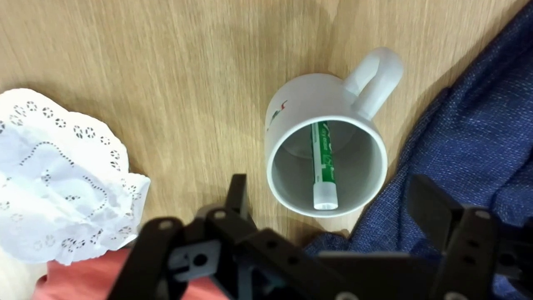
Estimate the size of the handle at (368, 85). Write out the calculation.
True size ≈ 4.9 cm
Edges: (351, 107), (394, 52)
Size in the image = √((394 − 351)² + (107 − 52)²) = 70 px
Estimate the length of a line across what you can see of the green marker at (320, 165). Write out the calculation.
True size ≈ 1.4 cm
Edges: (313, 166), (333, 165)
Size in the image = √((333 − 313)² + (166 − 165)²) = 20 px
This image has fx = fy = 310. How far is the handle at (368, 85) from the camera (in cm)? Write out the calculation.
Depth = focal length × true size / size in the image = 310 × 4.9 / 70 = 21.7 cm
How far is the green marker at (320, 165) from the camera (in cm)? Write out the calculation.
Depth = focal length × true size / size in the image = 310 × 1.4 / 20 = 21.7 cm
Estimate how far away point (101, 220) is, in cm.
34.2
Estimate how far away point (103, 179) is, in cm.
33.6
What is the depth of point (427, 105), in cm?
30.0
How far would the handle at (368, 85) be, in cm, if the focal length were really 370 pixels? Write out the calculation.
Depth = focal length × true size / size in the image = 370 × 4.9 / 70 = 25.9 cm
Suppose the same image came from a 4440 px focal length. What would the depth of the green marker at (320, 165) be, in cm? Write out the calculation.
Depth = focal length × true size / size in the image = 4440 × 1.4 / 20 = 310.8 cm
